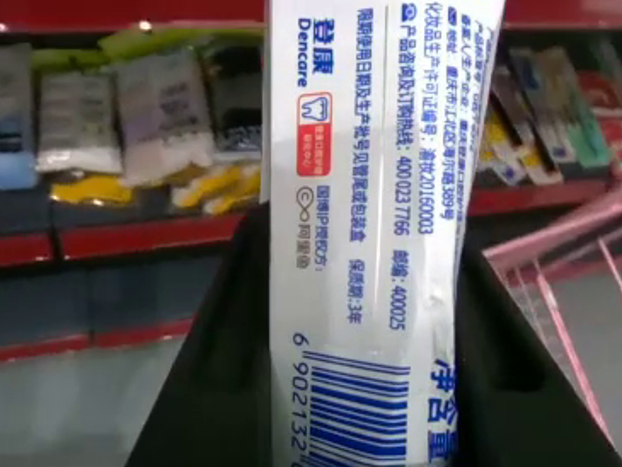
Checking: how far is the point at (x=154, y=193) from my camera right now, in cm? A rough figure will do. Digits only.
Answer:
74
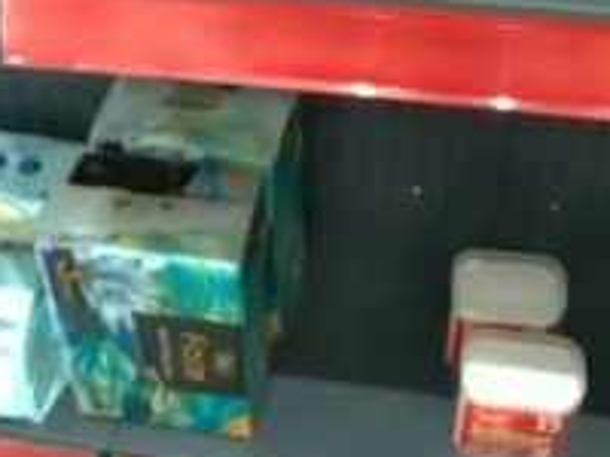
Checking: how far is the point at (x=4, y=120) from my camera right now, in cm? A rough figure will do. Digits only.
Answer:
89
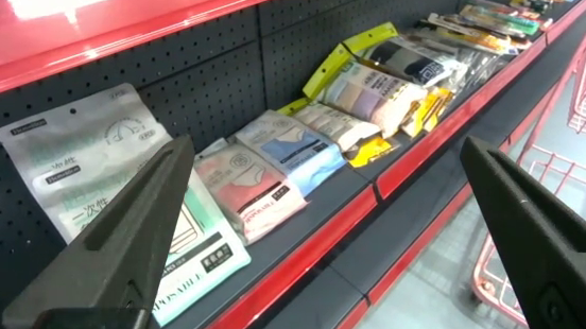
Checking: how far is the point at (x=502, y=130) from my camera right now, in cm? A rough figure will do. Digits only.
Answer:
131
